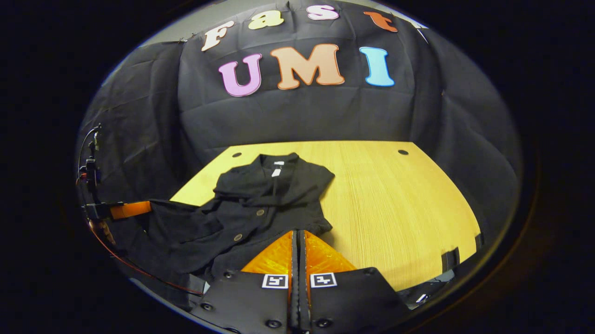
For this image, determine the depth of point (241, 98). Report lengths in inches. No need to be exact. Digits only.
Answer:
29
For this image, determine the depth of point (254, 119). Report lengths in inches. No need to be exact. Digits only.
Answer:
33
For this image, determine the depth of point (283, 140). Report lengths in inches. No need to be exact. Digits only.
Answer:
36
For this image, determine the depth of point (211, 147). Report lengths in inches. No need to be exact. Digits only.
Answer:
40
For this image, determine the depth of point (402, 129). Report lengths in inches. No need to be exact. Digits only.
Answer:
27
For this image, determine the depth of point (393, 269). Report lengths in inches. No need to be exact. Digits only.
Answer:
8
